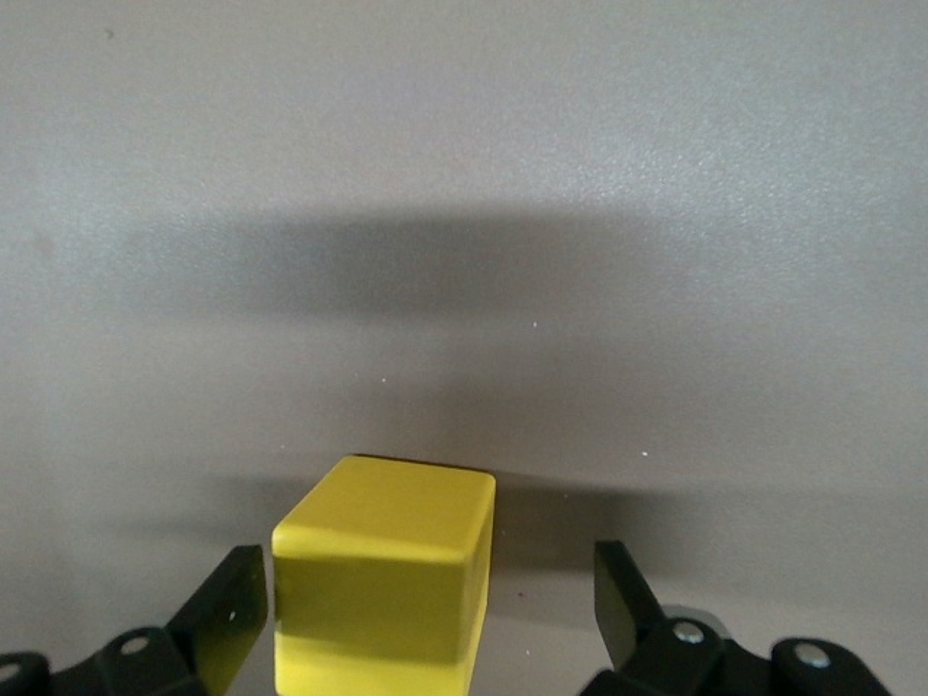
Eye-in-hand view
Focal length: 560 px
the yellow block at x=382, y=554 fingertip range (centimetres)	3.1
